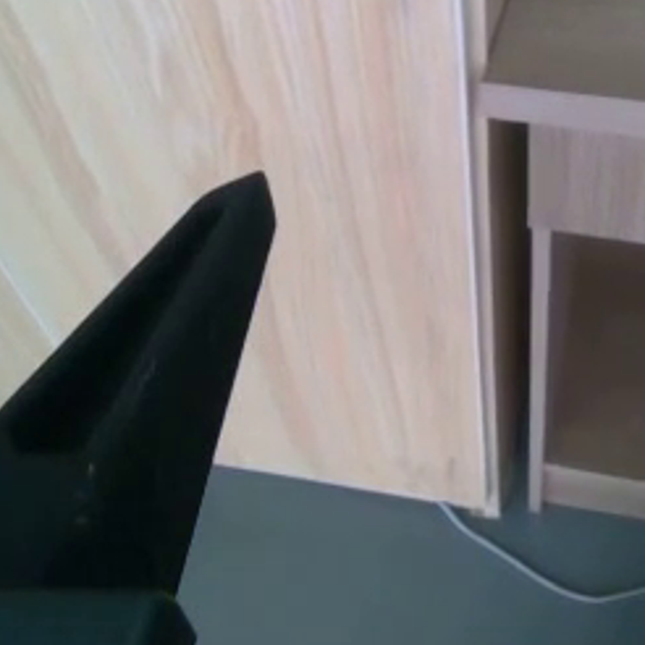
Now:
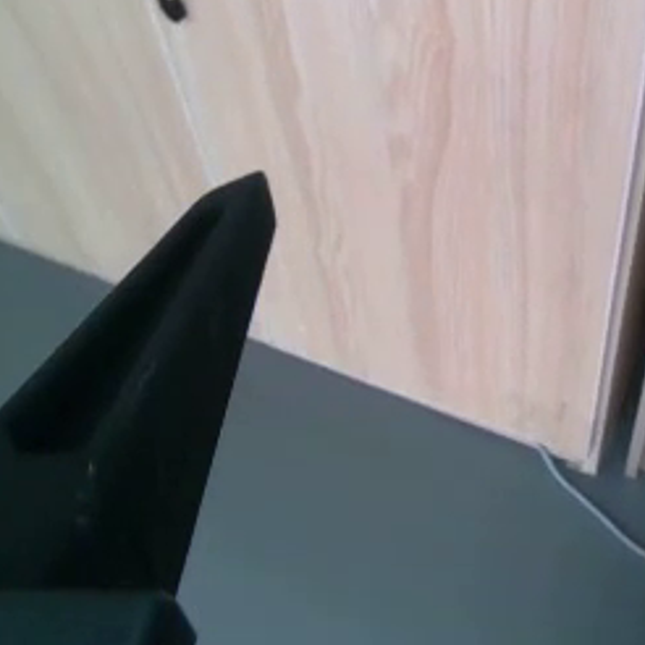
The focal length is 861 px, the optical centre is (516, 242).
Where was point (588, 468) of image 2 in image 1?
[491, 512]
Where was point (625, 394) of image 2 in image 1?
[512, 438]
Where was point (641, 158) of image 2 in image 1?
[479, 214]
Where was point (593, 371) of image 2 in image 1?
[475, 424]
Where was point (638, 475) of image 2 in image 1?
[542, 509]
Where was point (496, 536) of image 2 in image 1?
[406, 604]
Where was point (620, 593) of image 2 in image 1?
[541, 638]
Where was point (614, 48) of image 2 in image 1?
[429, 110]
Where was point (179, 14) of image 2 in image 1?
out of view
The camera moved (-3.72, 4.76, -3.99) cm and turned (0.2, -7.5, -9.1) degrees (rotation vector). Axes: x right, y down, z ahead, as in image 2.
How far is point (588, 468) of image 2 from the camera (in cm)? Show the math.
Match in image 1: (491, 512)
Lens distortion: small
With the camera's turn undone = (491, 512) rotated by (-0.2, 7.5, 9.1) degrees = (561, 517)
Shift in y = 517 - 468 = 49 px
Pixels from centre = 517 - 242 = 275 px
Depth = (focal length * move down - pixels from centre * move ahead) / shift = (861 * 4.76 - 275 * (-3.99)) / 49 = (4098.36 - (-1097.25)) / 49 = 5195.61 / 49 = 106.0 cm
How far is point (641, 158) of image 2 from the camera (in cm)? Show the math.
Match in image 1: (479, 214)
Lens distortion: small
With the camera's turn undone = (479, 214) rotated by (-0.2, 7.5, 9.1) degrees = (596, 220)
Shift in y = 220 - 158 = 62 px
Pixels from centre = 220 - 242 = -22 px
Depth = (focal length * move down - pixels from centre * move ahead) / shift = (861 * 4.76 - (-22) * (-3.99)) / 62 = (4098.36 - 87.78) / 62 = 4010.58 / 62 = 64.7 cm
